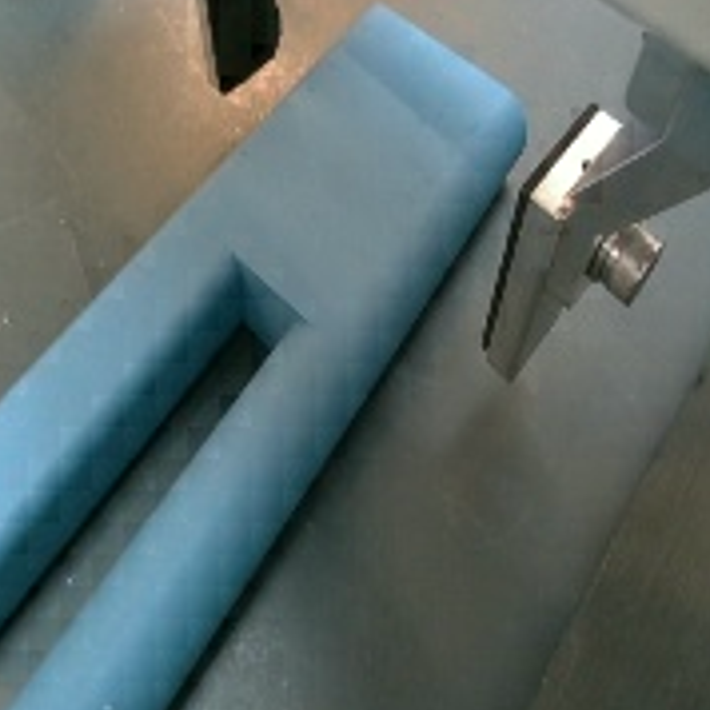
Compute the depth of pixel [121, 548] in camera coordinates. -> 12.5cm
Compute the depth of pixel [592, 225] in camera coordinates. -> 10.5cm
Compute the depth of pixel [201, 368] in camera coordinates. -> 13.7cm
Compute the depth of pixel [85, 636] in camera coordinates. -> 10.1cm
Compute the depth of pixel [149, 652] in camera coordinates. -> 10.2cm
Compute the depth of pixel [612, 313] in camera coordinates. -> 15.8cm
